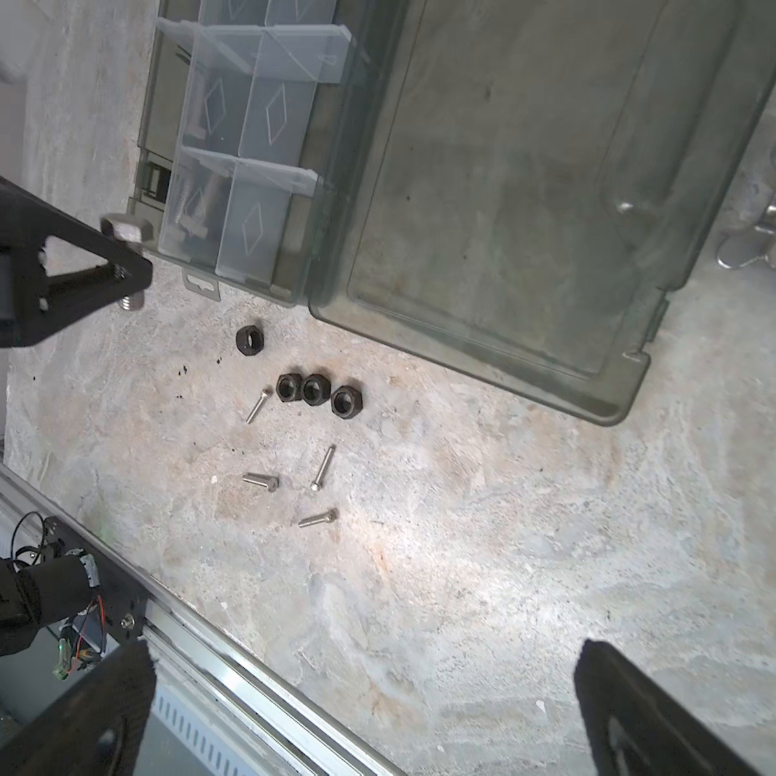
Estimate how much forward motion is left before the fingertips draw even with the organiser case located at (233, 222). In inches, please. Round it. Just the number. 11
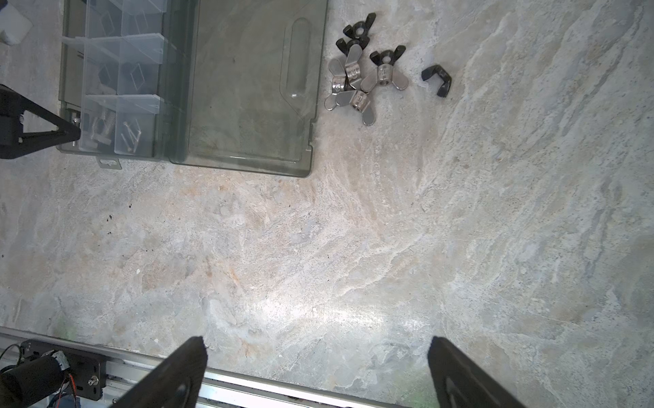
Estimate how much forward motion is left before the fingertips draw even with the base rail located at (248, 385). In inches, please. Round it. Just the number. 5
